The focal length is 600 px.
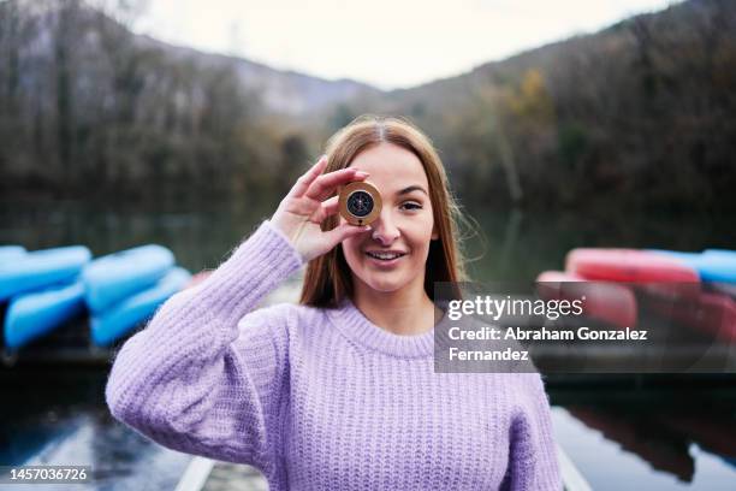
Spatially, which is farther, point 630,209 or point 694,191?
point 630,209

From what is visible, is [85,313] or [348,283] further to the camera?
[85,313]

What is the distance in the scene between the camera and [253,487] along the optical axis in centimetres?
235

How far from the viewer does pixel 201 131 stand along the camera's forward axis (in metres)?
24.4

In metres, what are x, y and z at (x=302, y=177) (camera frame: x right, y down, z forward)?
(-0.11, -0.11, 0.98)

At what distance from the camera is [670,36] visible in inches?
523

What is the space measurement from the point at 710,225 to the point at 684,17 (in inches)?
192

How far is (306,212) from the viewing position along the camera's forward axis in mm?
1003

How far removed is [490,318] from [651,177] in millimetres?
20217

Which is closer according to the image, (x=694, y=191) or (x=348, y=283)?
(x=348, y=283)

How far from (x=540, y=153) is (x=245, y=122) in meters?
12.4

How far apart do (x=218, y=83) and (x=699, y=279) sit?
2397 cm

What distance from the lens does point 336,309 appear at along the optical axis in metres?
1.11

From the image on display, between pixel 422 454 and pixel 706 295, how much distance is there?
3.37 meters

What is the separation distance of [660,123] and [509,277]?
11.7 metres

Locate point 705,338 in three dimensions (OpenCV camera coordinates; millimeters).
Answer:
(2042, 564, 3645)

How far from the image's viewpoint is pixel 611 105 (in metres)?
20.0

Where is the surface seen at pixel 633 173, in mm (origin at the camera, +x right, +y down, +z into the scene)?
(8858, -2390, 20109)

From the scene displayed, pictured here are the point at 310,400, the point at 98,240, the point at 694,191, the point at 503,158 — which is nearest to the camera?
the point at 310,400

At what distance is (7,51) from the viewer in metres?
13.6

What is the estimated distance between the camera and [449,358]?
105 cm

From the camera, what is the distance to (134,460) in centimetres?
268

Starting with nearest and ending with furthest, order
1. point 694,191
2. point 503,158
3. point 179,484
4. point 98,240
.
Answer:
1. point 179,484
2. point 98,240
3. point 694,191
4. point 503,158
